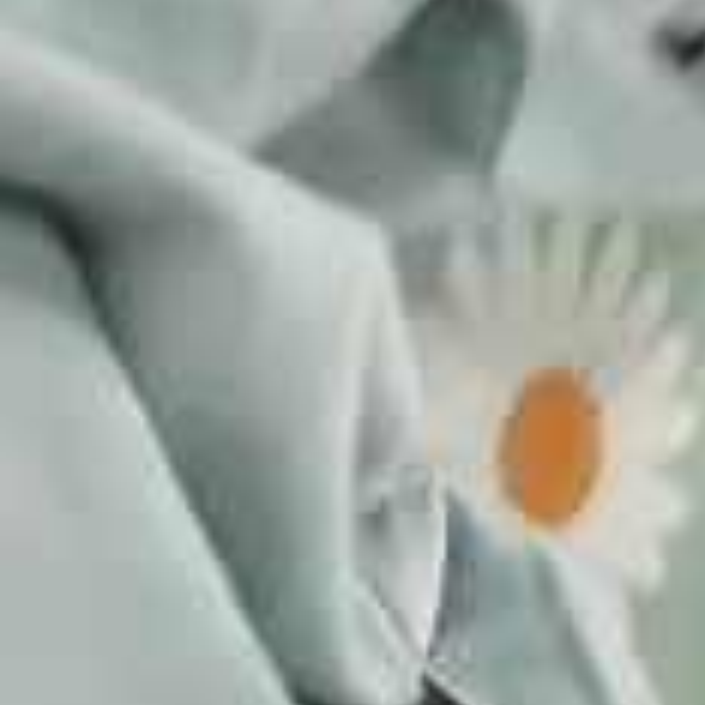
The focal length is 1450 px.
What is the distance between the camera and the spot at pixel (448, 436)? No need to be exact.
Its depth is about 33 cm.

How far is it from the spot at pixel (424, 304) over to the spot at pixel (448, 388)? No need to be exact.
The distance is about 2 cm.

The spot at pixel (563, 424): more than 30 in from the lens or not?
nope

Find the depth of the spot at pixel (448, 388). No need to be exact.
That's 33 cm.

